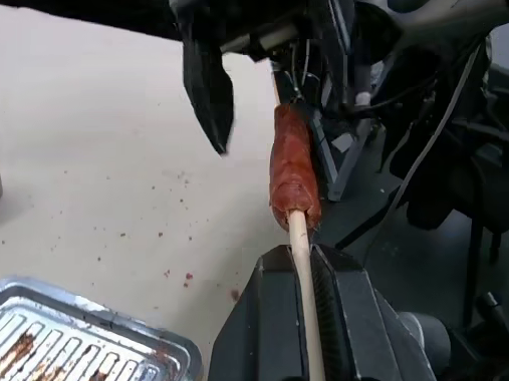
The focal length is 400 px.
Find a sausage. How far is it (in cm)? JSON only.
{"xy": [292, 180], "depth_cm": 12.6}
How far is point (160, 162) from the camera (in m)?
0.404
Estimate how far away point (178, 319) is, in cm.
27.0
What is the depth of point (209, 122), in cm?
20.2
